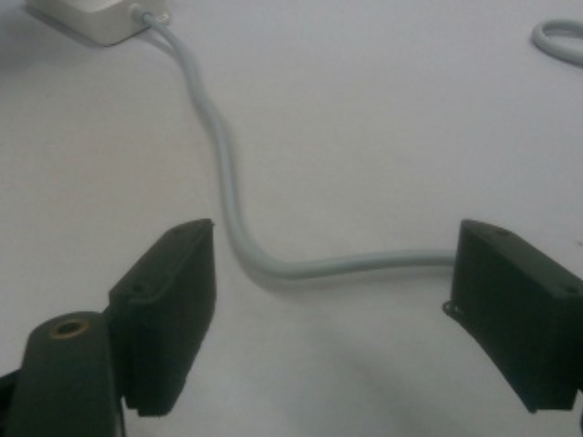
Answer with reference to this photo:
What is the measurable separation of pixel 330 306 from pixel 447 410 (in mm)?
57

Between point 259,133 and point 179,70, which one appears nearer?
point 259,133

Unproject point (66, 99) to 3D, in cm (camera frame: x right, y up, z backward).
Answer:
(-15.6, 8.3, -27.7)

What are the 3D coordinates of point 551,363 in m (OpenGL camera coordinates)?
(0.046, -0.026, -0.069)

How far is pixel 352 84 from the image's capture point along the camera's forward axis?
25.6cm

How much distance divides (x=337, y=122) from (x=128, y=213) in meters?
0.128

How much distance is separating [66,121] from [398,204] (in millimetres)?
219

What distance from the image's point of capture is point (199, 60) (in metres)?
0.290

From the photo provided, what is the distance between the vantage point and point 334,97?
0.821 feet

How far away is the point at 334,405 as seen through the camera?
0.468 feet

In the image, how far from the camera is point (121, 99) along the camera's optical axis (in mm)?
271

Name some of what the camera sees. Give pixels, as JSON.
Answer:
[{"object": "cable", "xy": [225, 155]}]

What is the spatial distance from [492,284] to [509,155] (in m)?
0.152

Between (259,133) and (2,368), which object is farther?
(259,133)

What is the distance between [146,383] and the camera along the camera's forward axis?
0.229 ft

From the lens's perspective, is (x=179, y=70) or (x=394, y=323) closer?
(x=394, y=323)

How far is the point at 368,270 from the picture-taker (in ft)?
0.566

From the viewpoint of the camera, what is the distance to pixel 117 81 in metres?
0.285
